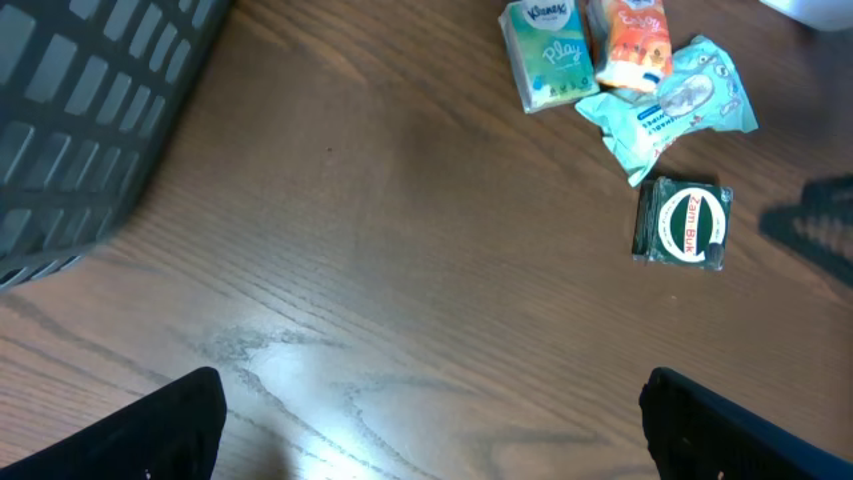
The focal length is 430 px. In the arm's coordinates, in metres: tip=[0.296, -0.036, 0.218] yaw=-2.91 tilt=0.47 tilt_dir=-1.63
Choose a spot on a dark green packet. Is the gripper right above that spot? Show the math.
Dark green packet: at (685, 207)
Going straight down, the gripper lands at: (383, 282)
Offset right in the picture ≈ 0.224 m
Offset up in the picture ≈ 0.059 m
Picture right, in the arm's axes = (cos(yaw), sin(yaw)) = (cos(-2.91), sin(-2.91)) = (-0.973, -0.230)
Picture up, in the arm's axes = (-sin(yaw), cos(yaw)) = (0.230, -0.973)
Move = offset right × picture right + offset up × picture up = 0.224 × (-0.973, -0.230) + 0.059 × (0.230, -0.973) = (-0.204, -0.109) m
New position = tip + move = (0.296, -0.036) + (-0.204, -0.109) = (0.092, -0.145) m
Distance to move = √((-0.204)² + (-0.109)²) = 0.231 m
Lined up (within 0.02 m)? 0.231 ≥ 0.02, so no
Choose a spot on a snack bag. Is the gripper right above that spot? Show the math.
Snack bag: at (629, 27)
Going straight down, the gripper lands at: (383, 282)
Offset right in the picture ≈ 0.163 m
Offset up in the picture ≈ 0.179 m
Picture right, in the arm's axes = (cos(yaw), sin(yaw)) = (cos(-2.91), sin(-2.91)) = (-0.973, -0.230)
Picture up, in the arm's axes = (-sin(yaw), cos(yaw)) = (0.230, -0.973)
Move = offset right × picture right + offset up × picture up = 0.163 × (-0.973, -0.230) + 0.179 × (0.230, -0.973) = (-0.117, -0.212) m
New position = tip + move = (0.296, -0.036) + (-0.117, -0.212) = (0.179, -0.248) m
Distance to move = √((-0.117)² + (-0.212)²) = 0.242 m
Lined up (within 0.02 m)? 0.242 ≥ 0.02, so no
